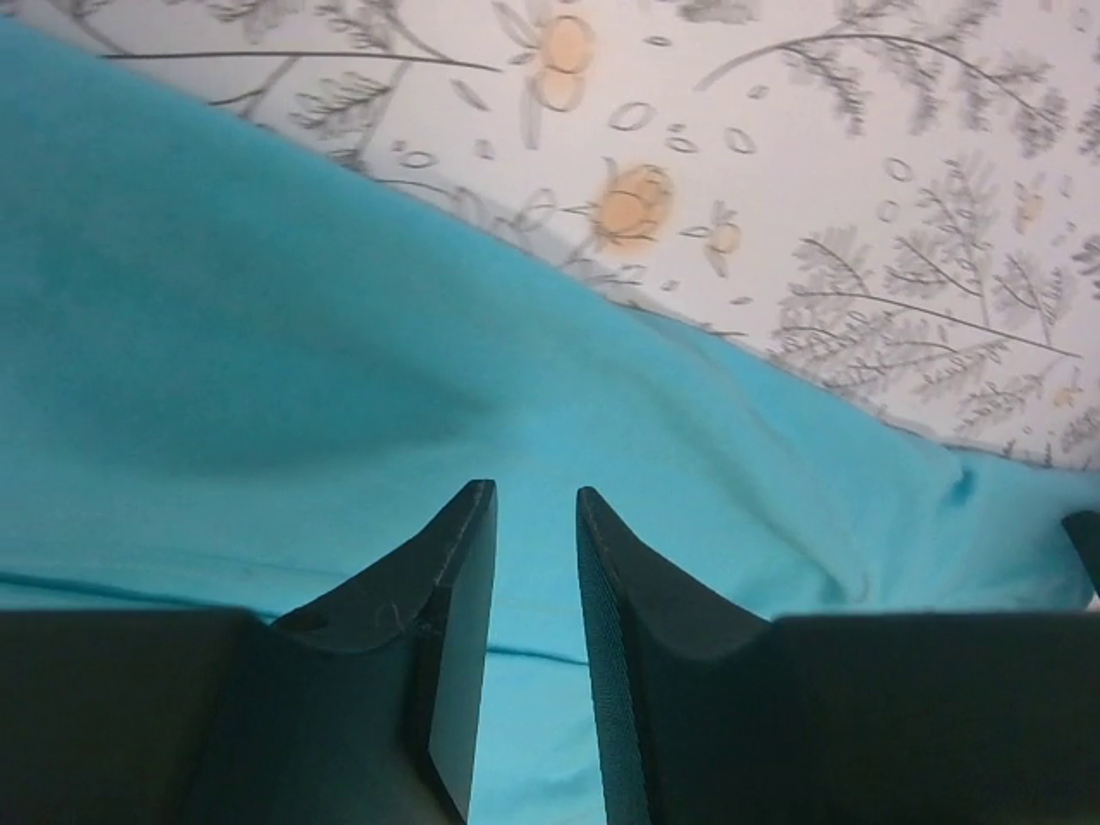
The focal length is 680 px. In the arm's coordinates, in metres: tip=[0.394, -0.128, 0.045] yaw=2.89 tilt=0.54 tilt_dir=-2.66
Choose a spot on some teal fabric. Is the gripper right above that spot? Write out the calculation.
Teal fabric: pixel (265, 360)
Spot straight below the gripper: (484, 435)
Offset right in the image ≈ -0.048 m
Offset up in the image ≈ 0.030 m
Image right, in the arm's axes = (cos(yaw), sin(yaw)) = (cos(2.89), sin(2.89)) = (-0.969, 0.249)
Image up, in the arm's axes = (-sin(yaw), cos(yaw)) = (-0.249, -0.969)
Move = offset right · image right + offset up · image up = -0.048 · (-0.969, 0.249) + 0.030 · (-0.249, -0.969) = (0.039, -0.041) m
Goal = tip + move = (0.394, -0.128) + (0.039, -0.041) = (0.433, -0.169) m
Length of the move = √(0.039² + (-0.041)²) = 0.057 m
Lined up (within 0.02 m)? 0.057 ≥ 0.02, so no
